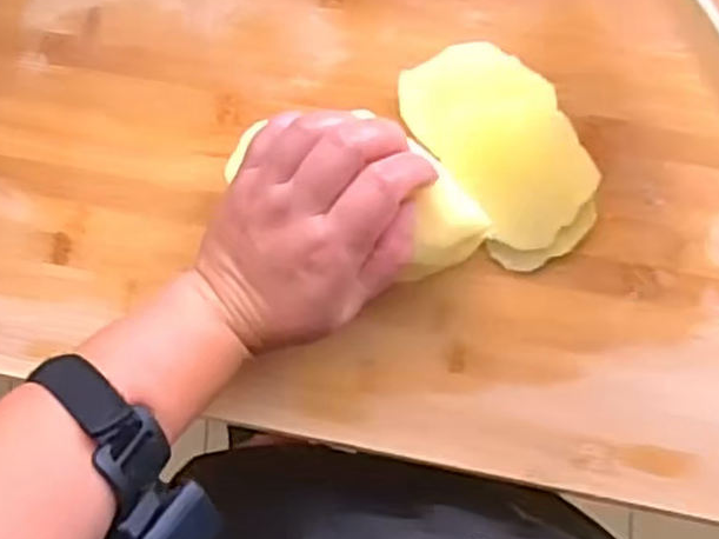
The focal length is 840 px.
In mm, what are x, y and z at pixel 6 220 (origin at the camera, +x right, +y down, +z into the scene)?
(-196, -26, 441)

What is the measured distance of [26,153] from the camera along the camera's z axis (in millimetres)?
442

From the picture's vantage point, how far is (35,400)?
1.106 feet

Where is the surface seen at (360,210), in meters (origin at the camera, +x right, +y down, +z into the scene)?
(-0.001, -0.026, 0.365)

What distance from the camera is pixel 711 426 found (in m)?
0.499

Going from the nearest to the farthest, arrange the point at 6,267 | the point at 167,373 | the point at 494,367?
the point at 167,373 → the point at 6,267 → the point at 494,367

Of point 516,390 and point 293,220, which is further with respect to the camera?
point 516,390

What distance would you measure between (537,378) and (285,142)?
20.2cm

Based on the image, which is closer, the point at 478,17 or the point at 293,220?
the point at 293,220

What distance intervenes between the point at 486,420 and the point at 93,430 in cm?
23.2

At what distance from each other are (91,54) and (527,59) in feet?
0.796

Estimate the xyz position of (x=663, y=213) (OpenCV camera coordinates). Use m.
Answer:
(0.153, -0.032, 0.491)

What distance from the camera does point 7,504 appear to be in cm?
30.2

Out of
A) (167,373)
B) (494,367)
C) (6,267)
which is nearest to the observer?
(167,373)

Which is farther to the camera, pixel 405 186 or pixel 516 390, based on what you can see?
pixel 516 390

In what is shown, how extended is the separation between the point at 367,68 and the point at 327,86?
25 mm

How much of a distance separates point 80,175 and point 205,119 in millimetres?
77

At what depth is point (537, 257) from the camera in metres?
0.478

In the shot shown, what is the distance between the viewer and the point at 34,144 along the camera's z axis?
44.3 centimetres

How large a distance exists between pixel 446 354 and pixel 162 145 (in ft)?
0.627

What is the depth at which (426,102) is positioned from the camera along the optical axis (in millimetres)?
456

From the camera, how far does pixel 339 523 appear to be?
46.0 cm

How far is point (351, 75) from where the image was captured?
0.471 metres
